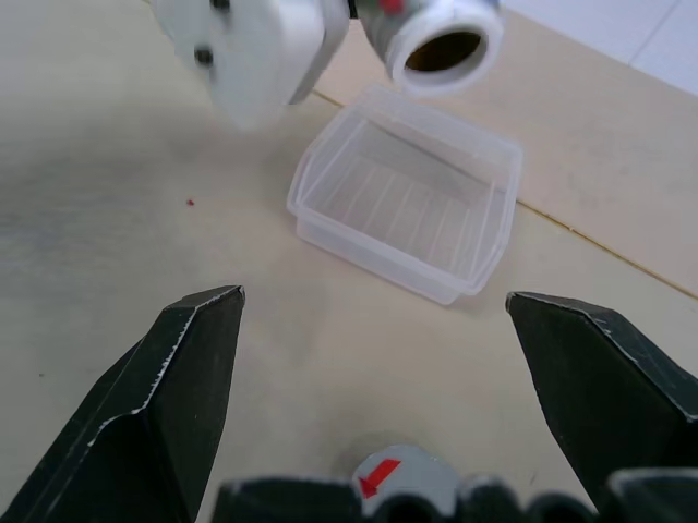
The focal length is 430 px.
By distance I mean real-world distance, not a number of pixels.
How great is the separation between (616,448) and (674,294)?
0.820 ft

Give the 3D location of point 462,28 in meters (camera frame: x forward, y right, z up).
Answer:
(0.143, 0.040, 0.078)

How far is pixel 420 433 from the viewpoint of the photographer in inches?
6.45

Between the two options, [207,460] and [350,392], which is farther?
[350,392]

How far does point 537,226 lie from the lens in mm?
273

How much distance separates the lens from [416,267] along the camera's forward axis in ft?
0.64

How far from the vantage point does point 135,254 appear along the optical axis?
0.19 m

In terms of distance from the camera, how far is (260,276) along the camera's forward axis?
0.20 m

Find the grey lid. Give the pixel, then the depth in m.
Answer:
(398, 478), 0.147 m

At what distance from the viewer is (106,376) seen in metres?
0.06

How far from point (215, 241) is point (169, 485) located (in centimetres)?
15.0

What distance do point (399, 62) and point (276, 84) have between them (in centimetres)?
6.1

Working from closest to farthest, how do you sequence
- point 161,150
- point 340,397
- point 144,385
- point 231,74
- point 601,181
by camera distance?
point 144,385 → point 231,74 → point 340,397 → point 161,150 → point 601,181

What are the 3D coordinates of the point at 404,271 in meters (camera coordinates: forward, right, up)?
(0.203, 0.029, -0.005)

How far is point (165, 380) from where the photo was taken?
62 mm

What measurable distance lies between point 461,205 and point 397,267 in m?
0.09

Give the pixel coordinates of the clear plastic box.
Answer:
[371, 234]

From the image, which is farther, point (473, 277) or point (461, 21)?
point (473, 277)

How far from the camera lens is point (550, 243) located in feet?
0.87
